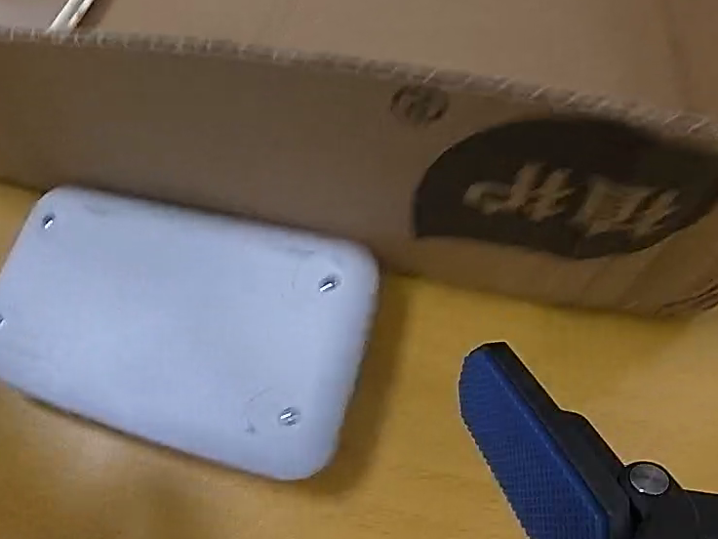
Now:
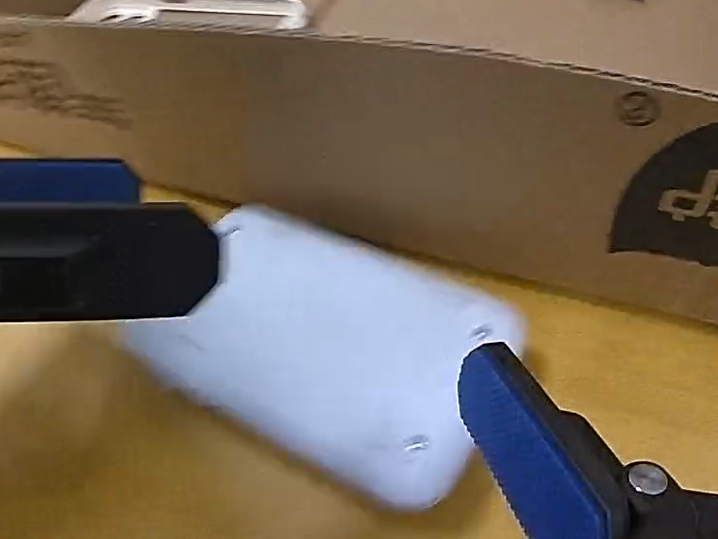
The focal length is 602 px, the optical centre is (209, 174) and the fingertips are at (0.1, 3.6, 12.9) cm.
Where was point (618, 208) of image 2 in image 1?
[416, 199]
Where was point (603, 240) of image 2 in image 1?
[406, 226]
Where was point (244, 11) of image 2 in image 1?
out of view
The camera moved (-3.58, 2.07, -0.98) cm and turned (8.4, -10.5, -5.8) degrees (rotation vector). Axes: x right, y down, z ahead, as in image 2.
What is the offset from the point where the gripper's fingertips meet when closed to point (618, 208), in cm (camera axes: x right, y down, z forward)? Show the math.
Same point in image 1: (416, 199)
Lens distortion: large, but it has little effect on this depth
Corrected for the turn = (416, 199) rotated by (-8.4, 10.5, 5.8) degrees = (546, 324)
Shift in y = 324 − 208 = 116 px
Pixels from centre = 324 − 174 = 150 px
Depth = (focal length × move down − pixels from centre × move ahead) / shift = (602 × 2.07 − 150 × (-0.98)) / 116 = (1246.14 − (-147)) / 116 = 1393.14 / 116 = 12.0 cm
Right of the camera ≈ 9.8 cm
Down from the camera ≈ 0.8 cm
Offset = (right, down, depth) − fingertips = (9.8, 0.8, 12.0) − (0.1, 3.6, 12.9) = (9.7, -2.8, -0.9) cm
Would closing now pinch that exact spot? no
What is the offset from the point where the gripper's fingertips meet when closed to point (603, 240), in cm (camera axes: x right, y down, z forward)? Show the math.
Same point in image 1: (406, 226)
Lens distortion: large, but it has little effect on this depth
Corrected for the turn = (406, 226) rotated by (-8.4, 10.5, 5.8) degrees = (533, 353)
Shift in y = 353 − 240 = 113 px
Pixels from centre = 353 − 174 = 179 px
Depth = (focal length × move down − pixels from centre × move ahead) / shift = (602 × 2.07 − 179 × (-0.98)) / 113 = (1246.14 − (-175.42)) / 113 = 1421.56 / 113 = 12.6 cm
Right of the camera ≈ 9.8 cm
Down from the camera ≈ 1.7 cm
Offset = (right, down, depth) − fingertips = (9.8, 1.7, 12.6) − (0.1, 3.6, 12.9) = (9.7, -1.9, -0.3) cm
Would closing now pinch that exact spot? no
